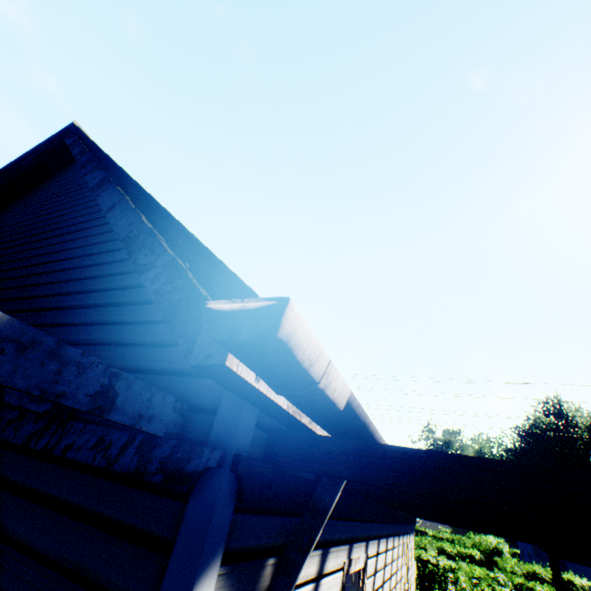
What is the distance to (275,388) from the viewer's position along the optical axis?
1.04 m

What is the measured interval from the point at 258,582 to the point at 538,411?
3063 inches

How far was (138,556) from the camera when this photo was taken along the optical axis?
111cm

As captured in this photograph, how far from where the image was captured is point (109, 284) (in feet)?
7.92

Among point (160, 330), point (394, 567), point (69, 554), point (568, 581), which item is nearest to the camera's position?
point (69, 554)

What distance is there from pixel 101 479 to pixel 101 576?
365 mm

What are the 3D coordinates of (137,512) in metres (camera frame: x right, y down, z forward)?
(-0.65, 0.89, 1.21)

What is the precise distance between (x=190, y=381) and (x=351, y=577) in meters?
3.26

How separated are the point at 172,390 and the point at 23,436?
0.95m

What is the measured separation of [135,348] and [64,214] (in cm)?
339

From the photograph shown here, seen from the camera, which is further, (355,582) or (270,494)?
(355,582)

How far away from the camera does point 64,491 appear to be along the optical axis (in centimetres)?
141

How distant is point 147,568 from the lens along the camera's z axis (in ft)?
3.53

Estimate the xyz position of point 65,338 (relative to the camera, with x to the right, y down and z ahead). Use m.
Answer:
(-1.71, 0.32, 2.19)

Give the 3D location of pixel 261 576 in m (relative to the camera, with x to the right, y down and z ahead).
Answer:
(-0.16, 1.31, 1.37)

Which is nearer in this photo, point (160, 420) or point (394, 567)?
point (160, 420)

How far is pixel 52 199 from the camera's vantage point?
4.77 metres

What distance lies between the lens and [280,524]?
61.2 inches

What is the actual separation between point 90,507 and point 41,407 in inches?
23.3

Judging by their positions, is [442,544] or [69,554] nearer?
[69,554]

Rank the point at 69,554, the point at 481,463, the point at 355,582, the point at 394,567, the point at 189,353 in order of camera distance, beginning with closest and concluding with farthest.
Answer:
the point at 189,353 → the point at 481,463 → the point at 69,554 → the point at 355,582 → the point at 394,567

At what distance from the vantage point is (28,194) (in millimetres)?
5664

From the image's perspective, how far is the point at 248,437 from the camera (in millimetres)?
1315
